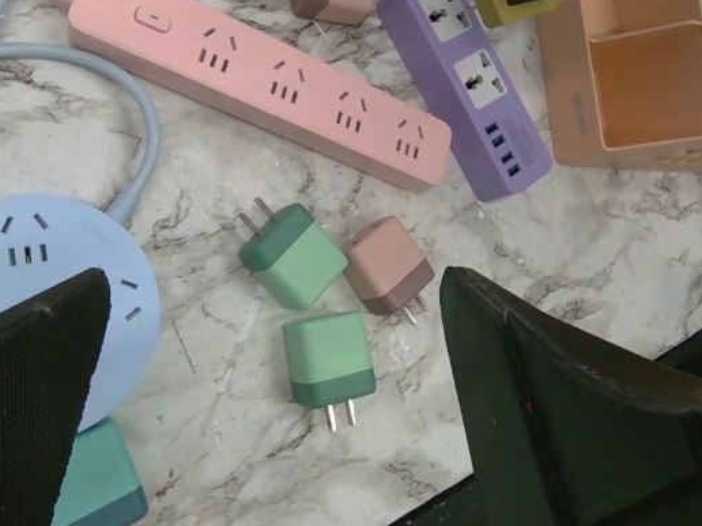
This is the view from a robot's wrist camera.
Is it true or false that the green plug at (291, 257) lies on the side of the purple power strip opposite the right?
true
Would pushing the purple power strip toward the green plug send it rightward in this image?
no
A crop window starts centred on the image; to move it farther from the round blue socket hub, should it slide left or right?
right
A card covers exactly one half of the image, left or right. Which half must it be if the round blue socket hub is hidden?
left
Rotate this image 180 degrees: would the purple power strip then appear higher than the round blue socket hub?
no
